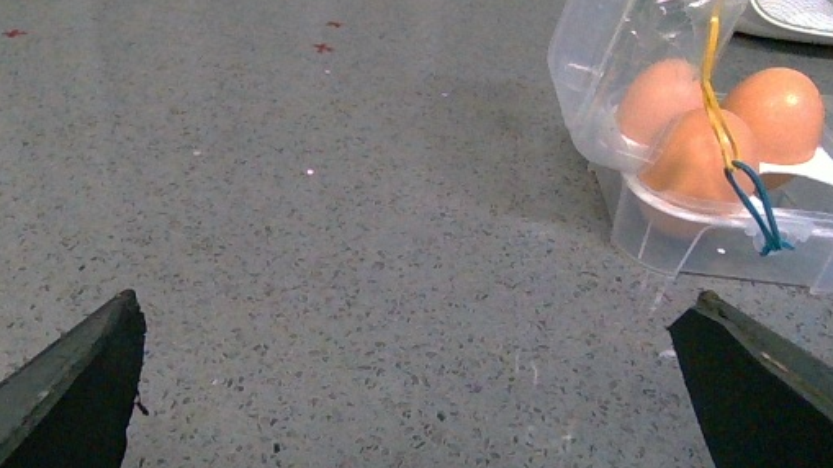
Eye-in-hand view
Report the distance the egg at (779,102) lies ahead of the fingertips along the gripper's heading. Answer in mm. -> 181
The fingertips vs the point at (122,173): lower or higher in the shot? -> lower
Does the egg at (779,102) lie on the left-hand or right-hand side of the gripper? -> right
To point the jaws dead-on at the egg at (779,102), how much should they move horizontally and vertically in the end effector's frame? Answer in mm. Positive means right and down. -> [176, 42]
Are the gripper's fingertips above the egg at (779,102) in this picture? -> no
